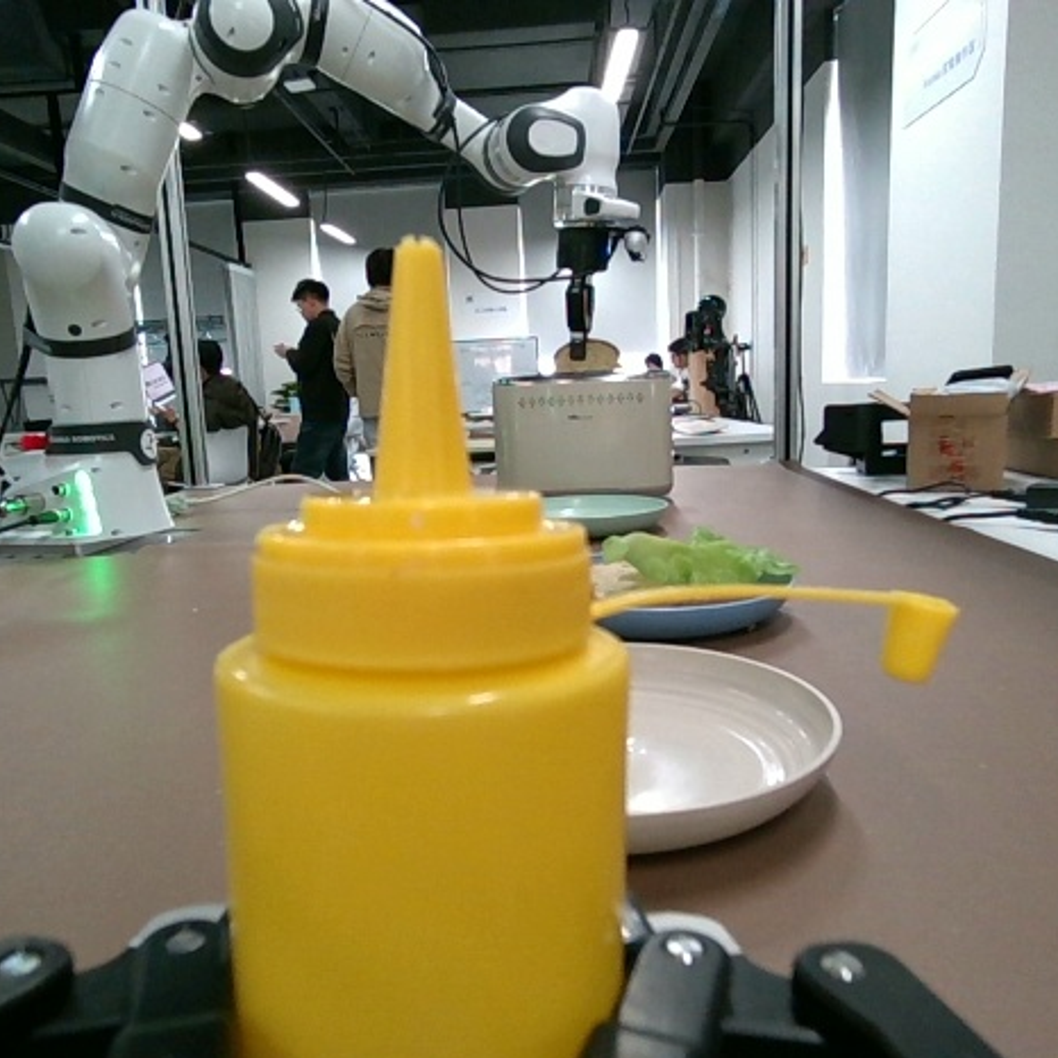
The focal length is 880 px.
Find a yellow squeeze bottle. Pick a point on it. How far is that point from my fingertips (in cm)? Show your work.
Where the fingertips would meet: pixel (449, 869), depth ≈ 16.4 cm
Yellow squeeze bottle: pixel (423, 698), depth ≈ 8.9 cm
Ahead = object depth - fingertip depth = 8.9 - 16.4 = -7.5 cm
Right of the fingertips ≈ 0.2 cm
Down from the fingertips ≈ -4.5 cm
Straight-line distance = √(ahead² + right² + down²) = √((-7.5)² + 0.2² + (-4.5)²) = 8.7 cm
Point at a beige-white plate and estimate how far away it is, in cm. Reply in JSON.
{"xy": [732, 736], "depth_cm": 39.2}
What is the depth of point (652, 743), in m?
0.394
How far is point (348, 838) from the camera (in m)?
0.090
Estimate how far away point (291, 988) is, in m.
0.095
